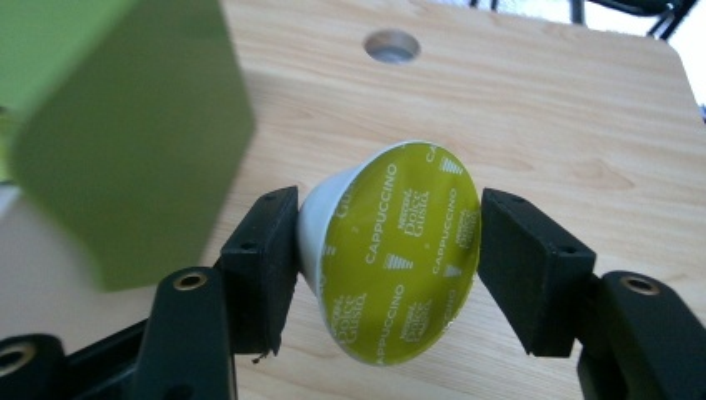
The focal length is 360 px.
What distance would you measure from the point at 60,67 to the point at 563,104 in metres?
0.315

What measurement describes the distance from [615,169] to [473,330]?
0.535 ft

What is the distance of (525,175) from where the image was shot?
0.248m

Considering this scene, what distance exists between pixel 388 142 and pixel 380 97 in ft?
0.156

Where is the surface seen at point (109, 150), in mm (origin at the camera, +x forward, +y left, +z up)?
(127, 86, 17)

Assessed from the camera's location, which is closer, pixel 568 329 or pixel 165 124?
pixel 568 329

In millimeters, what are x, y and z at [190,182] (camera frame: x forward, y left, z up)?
(186, 83, 9)

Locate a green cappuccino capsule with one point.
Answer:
(392, 250)

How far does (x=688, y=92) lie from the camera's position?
297mm

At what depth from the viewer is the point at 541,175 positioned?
248 millimetres

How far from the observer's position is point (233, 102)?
8.77 inches

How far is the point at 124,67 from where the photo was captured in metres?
0.128

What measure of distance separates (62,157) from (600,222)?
275mm

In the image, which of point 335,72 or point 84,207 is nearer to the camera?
point 84,207

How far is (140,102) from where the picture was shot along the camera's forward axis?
13.9 centimetres

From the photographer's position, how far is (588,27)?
0.345 meters

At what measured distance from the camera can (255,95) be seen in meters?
0.286

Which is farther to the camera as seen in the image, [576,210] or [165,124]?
[576,210]
